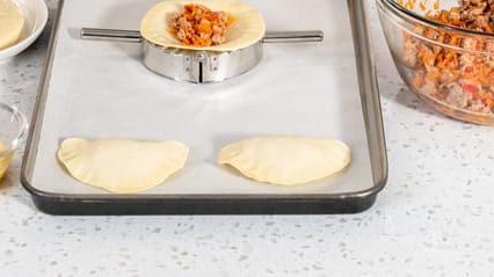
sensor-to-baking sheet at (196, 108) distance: 138 centimetres
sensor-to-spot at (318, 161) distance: 127 centimetres
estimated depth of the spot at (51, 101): 138 centimetres
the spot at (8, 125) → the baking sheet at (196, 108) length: 18 centimetres
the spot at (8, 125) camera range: 133 centimetres
